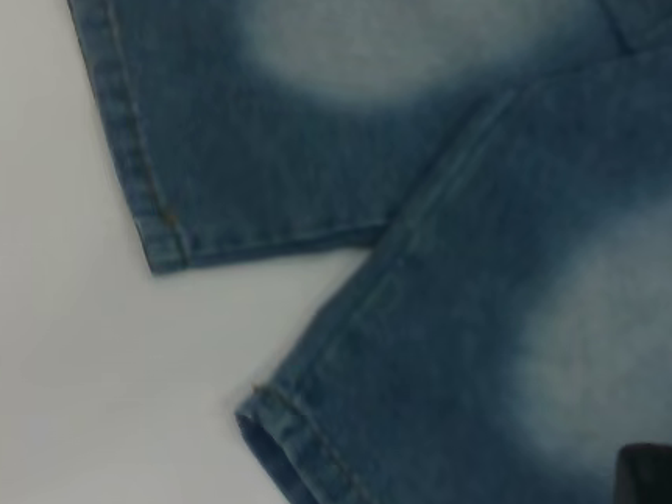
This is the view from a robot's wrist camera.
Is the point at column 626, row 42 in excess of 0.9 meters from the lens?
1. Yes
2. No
2
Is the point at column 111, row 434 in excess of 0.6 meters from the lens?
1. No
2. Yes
1
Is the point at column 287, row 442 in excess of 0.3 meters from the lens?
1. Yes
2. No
1
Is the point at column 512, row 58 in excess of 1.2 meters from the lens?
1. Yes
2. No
2
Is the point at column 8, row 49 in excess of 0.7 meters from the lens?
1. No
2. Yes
1
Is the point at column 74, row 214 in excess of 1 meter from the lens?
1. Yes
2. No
2
